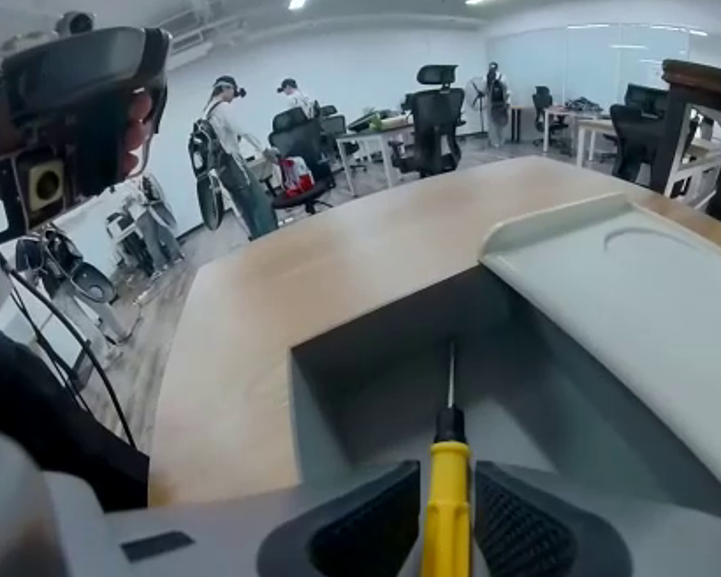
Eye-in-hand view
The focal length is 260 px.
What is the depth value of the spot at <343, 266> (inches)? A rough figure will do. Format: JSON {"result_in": 13}
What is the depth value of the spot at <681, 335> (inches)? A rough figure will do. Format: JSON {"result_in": 2}
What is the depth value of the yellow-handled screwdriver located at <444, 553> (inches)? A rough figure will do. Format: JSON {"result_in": 3}
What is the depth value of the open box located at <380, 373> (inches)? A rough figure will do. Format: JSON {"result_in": 7}
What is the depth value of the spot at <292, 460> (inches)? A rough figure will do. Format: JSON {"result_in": 6}
